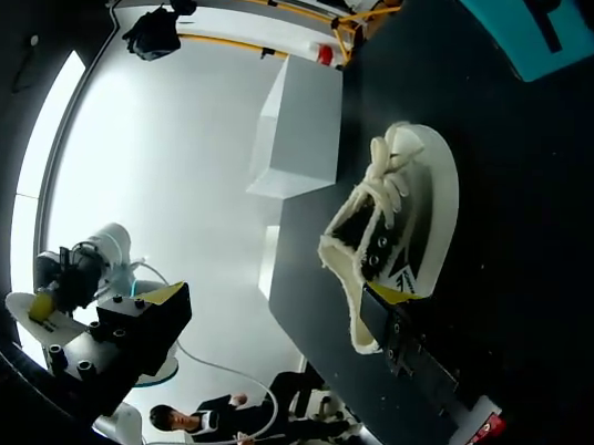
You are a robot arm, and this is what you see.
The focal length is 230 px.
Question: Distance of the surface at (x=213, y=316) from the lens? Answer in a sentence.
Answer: The camera is 158 centimeters from the surface at (x=213, y=316).

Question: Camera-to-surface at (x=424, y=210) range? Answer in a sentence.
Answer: I'd say 20 centimeters.

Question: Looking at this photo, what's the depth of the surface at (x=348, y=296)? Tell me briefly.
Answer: Somewhere near 26 centimeters.

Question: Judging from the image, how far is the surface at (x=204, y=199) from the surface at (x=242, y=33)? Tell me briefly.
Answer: approx 162 centimeters

